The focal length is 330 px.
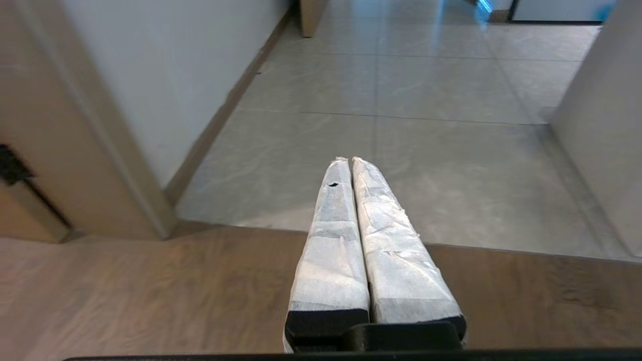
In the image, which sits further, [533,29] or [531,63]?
[533,29]

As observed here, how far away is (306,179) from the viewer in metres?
1.083

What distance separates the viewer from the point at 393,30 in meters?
2.029

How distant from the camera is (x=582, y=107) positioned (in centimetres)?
107.0

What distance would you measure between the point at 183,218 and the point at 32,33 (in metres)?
0.569

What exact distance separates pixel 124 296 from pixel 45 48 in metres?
0.565

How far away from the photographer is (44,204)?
0.862m

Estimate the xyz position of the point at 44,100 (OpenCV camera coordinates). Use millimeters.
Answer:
(-526, -167, 622)

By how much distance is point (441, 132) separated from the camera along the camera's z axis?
125.3cm

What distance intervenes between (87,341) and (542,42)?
7.877 feet

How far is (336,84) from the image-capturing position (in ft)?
5.078

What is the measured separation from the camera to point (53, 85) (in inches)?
23.44

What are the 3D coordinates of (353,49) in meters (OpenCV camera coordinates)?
(0.188, -0.781, 1.845)

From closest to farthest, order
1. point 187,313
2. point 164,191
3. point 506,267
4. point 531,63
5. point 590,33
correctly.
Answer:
point 187,313
point 506,267
point 164,191
point 531,63
point 590,33

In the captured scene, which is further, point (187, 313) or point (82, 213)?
point (82, 213)

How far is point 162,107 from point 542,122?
4.516ft

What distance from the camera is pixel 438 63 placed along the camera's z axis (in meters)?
1.675

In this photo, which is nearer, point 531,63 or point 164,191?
point 164,191

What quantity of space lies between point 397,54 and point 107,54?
1443 millimetres

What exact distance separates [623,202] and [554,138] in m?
0.400

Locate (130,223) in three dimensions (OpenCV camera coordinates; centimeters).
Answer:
(-51.0, 9.8, 87.7)

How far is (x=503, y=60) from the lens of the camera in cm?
168.8

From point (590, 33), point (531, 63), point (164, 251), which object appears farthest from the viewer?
point (590, 33)
